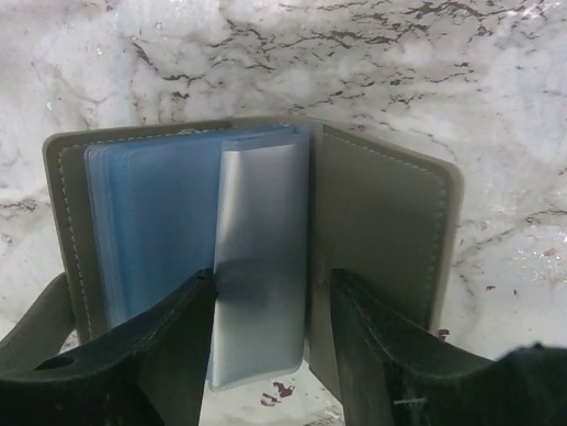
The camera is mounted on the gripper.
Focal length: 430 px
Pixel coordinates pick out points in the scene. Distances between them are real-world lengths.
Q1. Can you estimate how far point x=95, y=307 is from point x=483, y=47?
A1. 14.8 centimetres

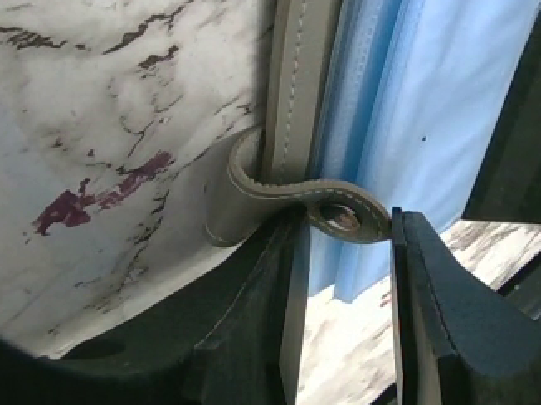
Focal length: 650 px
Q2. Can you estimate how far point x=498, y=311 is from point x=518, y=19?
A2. 8.5 centimetres

